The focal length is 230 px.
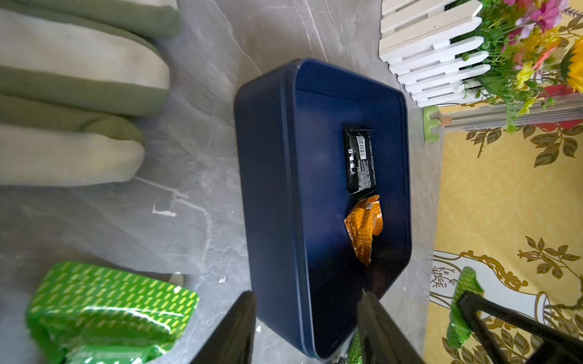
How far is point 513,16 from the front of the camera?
0.834ft

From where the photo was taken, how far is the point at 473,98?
38.5cm

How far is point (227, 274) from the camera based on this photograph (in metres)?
0.165

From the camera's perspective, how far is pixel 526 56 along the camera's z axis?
0.280 metres

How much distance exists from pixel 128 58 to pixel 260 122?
7.0cm

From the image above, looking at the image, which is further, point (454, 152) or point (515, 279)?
point (454, 152)

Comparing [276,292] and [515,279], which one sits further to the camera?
[515,279]

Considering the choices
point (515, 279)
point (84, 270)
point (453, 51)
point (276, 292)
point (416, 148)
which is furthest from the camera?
point (515, 279)

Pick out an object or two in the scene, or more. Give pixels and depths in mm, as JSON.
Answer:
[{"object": "black packet", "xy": [360, 159], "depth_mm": 257}, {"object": "orange packet", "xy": [363, 225], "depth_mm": 247}, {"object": "loose green packet", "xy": [108, 303], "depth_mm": 117}]

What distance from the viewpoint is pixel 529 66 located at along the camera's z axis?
28.4 cm

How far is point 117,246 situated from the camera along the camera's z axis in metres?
0.122

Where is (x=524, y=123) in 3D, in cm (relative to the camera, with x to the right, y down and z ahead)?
(59.6, -13.9, 53.8)

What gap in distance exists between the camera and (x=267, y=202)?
0.149 metres

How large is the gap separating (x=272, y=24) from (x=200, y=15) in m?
0.064

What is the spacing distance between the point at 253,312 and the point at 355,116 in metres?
0.239

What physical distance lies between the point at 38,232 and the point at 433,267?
28.82 inches

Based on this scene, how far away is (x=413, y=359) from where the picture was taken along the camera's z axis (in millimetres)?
60

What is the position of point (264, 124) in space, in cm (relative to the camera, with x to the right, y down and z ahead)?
(-1.6, -3.4, 14.1)
